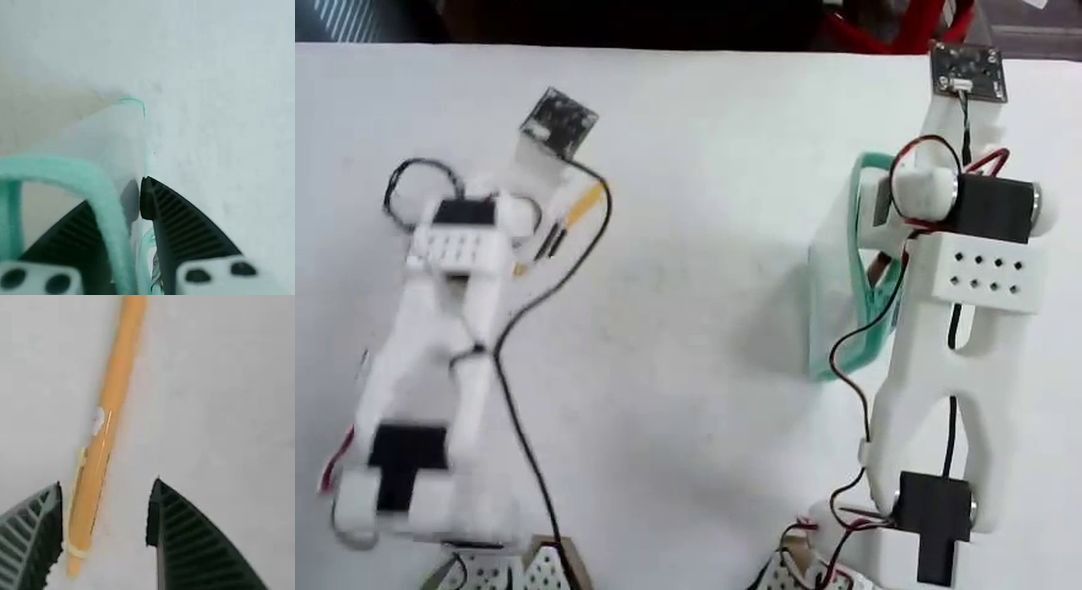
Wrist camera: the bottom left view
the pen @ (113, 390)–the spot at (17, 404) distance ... 0.052 metres
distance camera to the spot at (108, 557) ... 0.202 metres
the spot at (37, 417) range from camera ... 0.210 metres
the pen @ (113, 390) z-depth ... 0.199 metres
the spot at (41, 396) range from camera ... 0.211 metres
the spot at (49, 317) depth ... 0.213 metres
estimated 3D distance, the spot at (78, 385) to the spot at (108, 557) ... 0.083 metres
